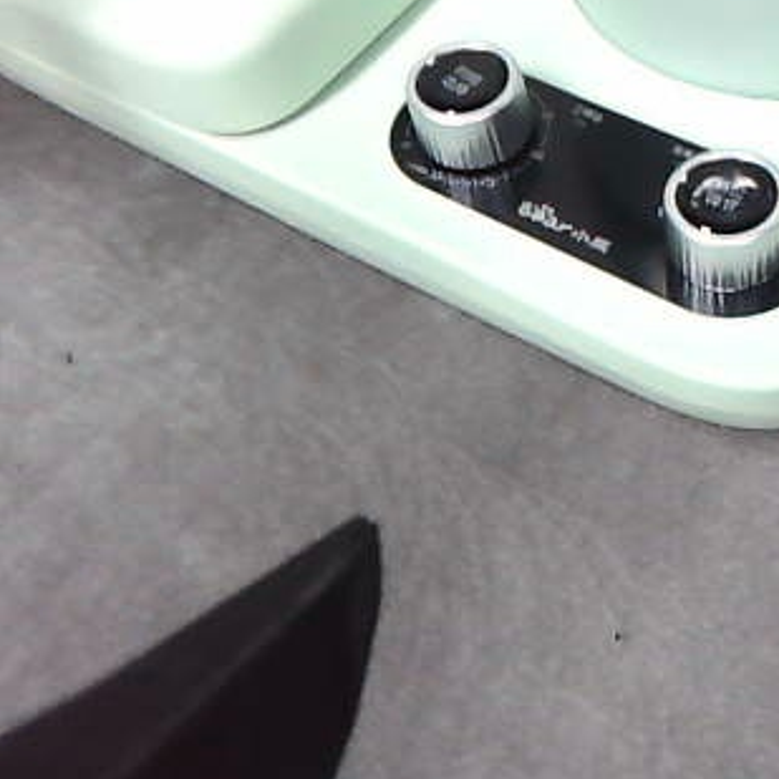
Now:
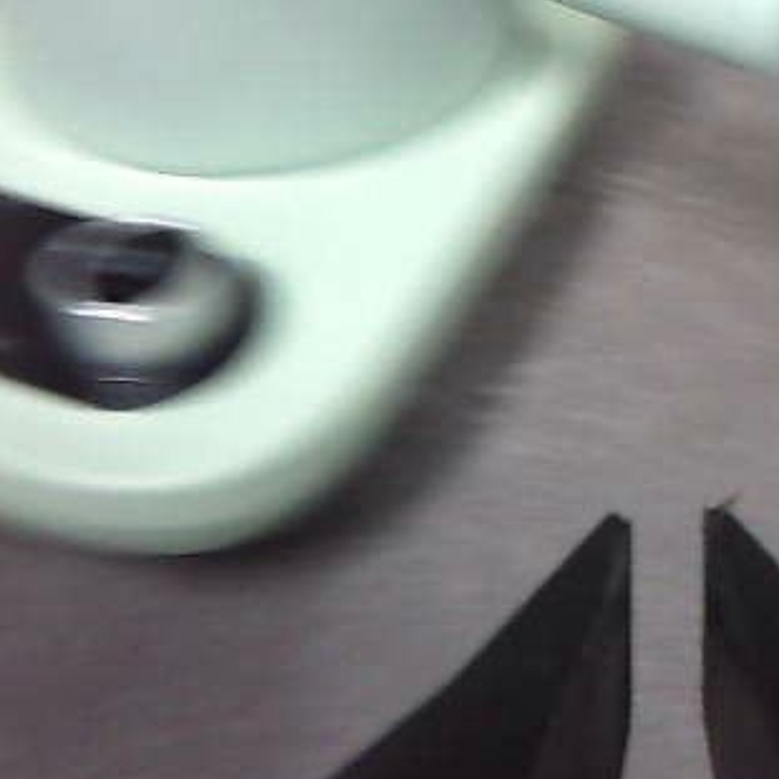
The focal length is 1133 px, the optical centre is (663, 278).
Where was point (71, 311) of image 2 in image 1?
[682, 236]
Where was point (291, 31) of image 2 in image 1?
out of view
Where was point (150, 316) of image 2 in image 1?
[743, 241]
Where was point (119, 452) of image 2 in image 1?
[716, 352]
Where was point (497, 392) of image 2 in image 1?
out of view
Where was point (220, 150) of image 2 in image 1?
[773, 83]
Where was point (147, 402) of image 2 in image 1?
[733, 311]
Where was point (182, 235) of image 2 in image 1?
[760, 172]
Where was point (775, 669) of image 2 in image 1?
on the gripper
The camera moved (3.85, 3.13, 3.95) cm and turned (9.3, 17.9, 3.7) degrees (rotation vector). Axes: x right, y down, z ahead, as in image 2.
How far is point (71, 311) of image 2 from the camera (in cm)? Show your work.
Same point in image 1: (682, 236)
Lens distortion: small
Corrected for the turn = (682, 236) rotated by (-9.3, -17.9, -3.7) degrees = (319, 435)
Disparity in x = 319 − 71 = 248 px
Pixels from centre = 319 − 663 = -344 px
Depth = (focal length × move right − pixels from centre × move ahead) ÷ disparity = (1133 × 3.85 − (-344) × 3.95) ÷ 248 = (4362.05 − (-1358.8)) ÷ 248 = 5720.85 ÷ 248 = 23.1 cm
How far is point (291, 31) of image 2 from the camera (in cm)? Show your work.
Same point in image 1: out of view, so can't triangulate
Depth ≈ 27.3 cm
